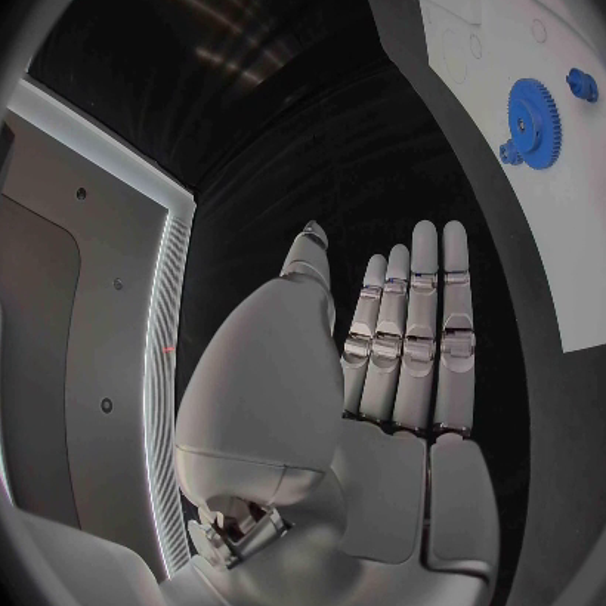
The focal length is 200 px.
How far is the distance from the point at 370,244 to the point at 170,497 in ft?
5.43

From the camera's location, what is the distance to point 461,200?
0.43 meters

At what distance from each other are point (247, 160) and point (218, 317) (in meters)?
0.81

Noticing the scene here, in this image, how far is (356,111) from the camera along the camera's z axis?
2.354 ft

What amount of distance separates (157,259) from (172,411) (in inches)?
33.64

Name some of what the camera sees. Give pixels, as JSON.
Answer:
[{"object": "gear", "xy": [529, 121]}]

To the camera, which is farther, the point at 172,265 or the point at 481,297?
the point at 172,265

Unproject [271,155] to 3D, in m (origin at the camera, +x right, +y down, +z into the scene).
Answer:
(-0.185, -0.649, 1.007)

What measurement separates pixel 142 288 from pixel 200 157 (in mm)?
885

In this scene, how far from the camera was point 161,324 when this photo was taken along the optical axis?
3.960ft

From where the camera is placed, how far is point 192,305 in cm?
118.4

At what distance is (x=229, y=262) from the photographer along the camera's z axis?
1006mm

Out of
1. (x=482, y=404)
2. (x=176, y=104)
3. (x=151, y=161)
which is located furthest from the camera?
(x=151, y=161)

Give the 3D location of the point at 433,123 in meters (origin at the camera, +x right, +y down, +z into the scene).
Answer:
(0.449, -0.512, 0.509)

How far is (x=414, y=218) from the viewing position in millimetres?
510

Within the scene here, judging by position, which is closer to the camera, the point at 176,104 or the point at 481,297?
the point at 481,297

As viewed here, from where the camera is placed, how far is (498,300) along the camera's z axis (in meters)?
0.34

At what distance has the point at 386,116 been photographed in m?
0.63
